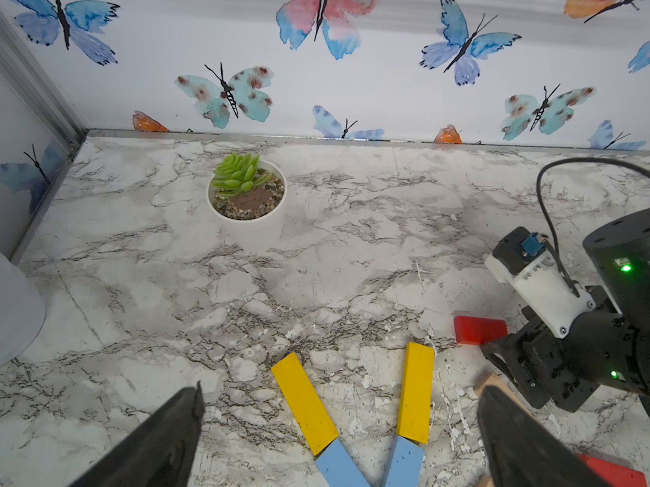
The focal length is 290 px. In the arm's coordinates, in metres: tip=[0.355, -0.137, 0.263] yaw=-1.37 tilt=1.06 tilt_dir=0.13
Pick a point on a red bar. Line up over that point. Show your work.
Red bar: pixel (477, 330)
Where the gripper would land: (305, 425)
Offset right in the image ~ 0.208 m
Offset up in the image ~ 0.094 m
Image right, in the arm's axes = (cos(yaw), sin(yaw)) = (cos(-1.37), sin(-1.37)) = (0.199, -0.980)
Image up, in the arm's axes = (-sin(yaw), cos(yaw)) = (0.980, 0.199)
Move = offset right * image right + offset up * image up = 0.208 * (0.199, -0.980) + 0.094 * (0.980, 0.199) = (0.134, -0.185) m
New position = tip + move = (0.355, -0.137) + (0.134, -0.185) = (0.489, -0.322) m
Length of the move = sqrt(0.134**2 + (-0.185)**2) = 0.228 m
Lined up before the move (within 0.02 m)? 0.228 >= 0.02, so no
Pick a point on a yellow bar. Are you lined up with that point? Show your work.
Yellow bar: pixel (311, 414)
Where the gripper would land: (305, 425)
Offset right in the image ~ 0.006 m
Offset up in the image ~ 0.009 m
Image right, in the arm's axes = (cos(yaw), sin(yaw)) = (cos(-1.37), sin(-1.37)) = (0.199, -0.980)
Image up, in the arm's axes = (-sin(yaw), cos(yaw)) = (0.980, 0.199)
Move = offset right * image right + offset up * image up = 0.006 * (0.199, -0.980) + 0.009 * (0.980, 0.199) = (0.010, -0.004) m
New position = tip + move = (0.355, -0.137) + (0.010, -0.004) = (0.365, -0.141) m
Length of the move = sqrt(0.010**2 + (-0.004)**2) = 0.011 m
Lined up (within 0.02 m)? 0.011 < 0.02, so yes
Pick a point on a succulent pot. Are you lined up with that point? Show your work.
Succulent pot: pixel (257, 233)
Where the gripper would land: (305, 425)
Offset right in the image ~ -0.070 m
Offset up in the image ~ 0.183 m
Image right, in the arm's axes = (cos(yaw), sin(yaw)) = (cos(-1.37), sin(-1.37)) = (0.199, -0.980)
Image up, in the arm's axes = (-sin(yaw), cos(yaw)) = (0.980, 0.199)
Move = offset right * image right + offset up * image up = -0.070 * (0.199, -0.980) + 0.183 * (0.980, 0.199) = (0.165, 0.105) m
New position = tip + move = (0.355, -0.137) + (0.165, 0.105) = (0.520, -0.032) m
Length of the move = sqrt(0.165**2 + 0.105**2) = 0.196 m
Lined up (within 0.02 m)? 0.196 >= 0.02, so no
